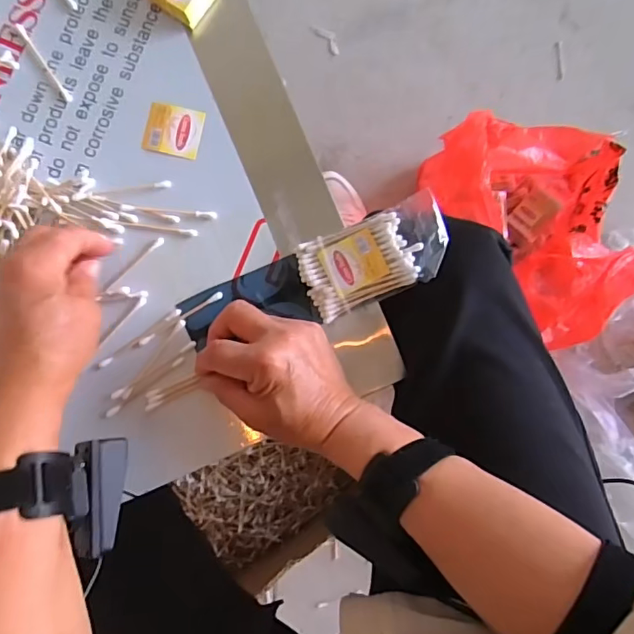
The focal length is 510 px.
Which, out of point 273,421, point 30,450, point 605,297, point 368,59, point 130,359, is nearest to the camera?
point 30,450

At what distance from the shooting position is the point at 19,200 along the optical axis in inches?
14.83

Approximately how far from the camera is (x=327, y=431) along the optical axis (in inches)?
13.49

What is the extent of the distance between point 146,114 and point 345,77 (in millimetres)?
577

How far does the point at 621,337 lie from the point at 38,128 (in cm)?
77.4

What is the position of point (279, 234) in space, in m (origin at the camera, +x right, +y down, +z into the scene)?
(-0.030, -0.066, 0.405)

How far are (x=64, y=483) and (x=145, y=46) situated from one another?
336 millimetres

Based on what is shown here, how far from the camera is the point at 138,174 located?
40.1 centimetres

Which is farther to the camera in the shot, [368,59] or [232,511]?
[368,59]

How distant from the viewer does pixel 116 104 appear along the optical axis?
407mm

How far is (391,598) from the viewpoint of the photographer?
0.329 m

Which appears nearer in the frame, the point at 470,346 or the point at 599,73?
the point at 470,346

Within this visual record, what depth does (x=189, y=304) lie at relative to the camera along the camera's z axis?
1.303 ft

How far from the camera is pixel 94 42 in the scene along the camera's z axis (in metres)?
0.408

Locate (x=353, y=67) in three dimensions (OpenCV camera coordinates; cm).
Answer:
(6.5, -43.8, 89.3)

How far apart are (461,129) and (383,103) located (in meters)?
0.265

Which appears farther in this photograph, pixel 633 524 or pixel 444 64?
pixel 444 64

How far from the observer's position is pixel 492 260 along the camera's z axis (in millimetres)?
380

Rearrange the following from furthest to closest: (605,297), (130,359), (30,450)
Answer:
(605,297)
(130,359)
(30,450)

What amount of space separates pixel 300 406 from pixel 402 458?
0.244 feet

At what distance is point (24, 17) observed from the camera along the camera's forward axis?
0.406 meters

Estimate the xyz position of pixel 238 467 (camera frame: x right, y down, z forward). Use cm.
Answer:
(-12.1, 23.1, 78.0)

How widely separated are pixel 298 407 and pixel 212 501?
0.521 meters
